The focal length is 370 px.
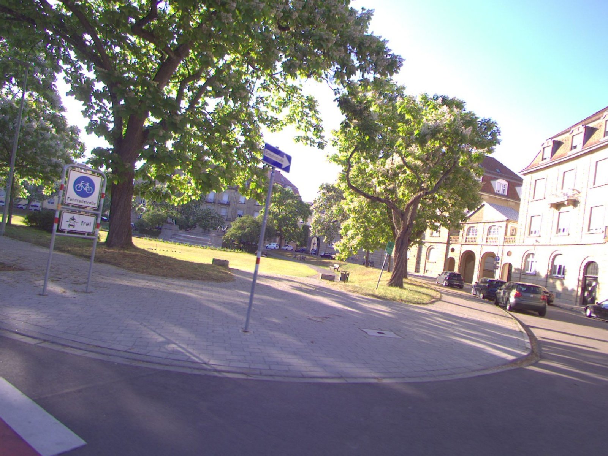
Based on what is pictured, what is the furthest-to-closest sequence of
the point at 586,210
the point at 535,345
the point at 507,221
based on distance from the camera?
the point at 507,221 → the point at 586,210 → the point at 535,345

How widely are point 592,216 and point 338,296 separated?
32222 mm

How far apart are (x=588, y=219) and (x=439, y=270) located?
27655 millimetres

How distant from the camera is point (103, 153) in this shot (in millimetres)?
13353

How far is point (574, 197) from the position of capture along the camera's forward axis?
34.9 meters

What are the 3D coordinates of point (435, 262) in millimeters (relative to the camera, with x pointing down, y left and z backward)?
(5420, -21552, -60241)

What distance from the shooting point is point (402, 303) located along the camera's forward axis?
41.6 feet

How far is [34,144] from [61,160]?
536 centimetres

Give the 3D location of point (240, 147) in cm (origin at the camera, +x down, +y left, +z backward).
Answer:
(-395, 322, -1949)

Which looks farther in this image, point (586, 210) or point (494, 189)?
point (494, 189)

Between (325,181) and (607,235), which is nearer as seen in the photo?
(607,235)

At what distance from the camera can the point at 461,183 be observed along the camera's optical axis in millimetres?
25552

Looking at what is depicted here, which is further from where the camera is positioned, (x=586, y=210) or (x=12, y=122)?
(x=586, y=210)

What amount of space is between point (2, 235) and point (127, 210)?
617cm

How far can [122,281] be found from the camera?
29.6 ft

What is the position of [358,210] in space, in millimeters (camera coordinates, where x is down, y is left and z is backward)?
(-1166, -3836, -26141)

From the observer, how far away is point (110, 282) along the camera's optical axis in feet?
28.7

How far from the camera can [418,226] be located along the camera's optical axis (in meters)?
24.8

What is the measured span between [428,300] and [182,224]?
232 ft

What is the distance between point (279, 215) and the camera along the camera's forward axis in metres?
69.8

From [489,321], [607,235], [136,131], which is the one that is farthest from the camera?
[607,235]

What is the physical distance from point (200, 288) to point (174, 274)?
2.11 metres

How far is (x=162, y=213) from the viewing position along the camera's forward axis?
76.5 meters
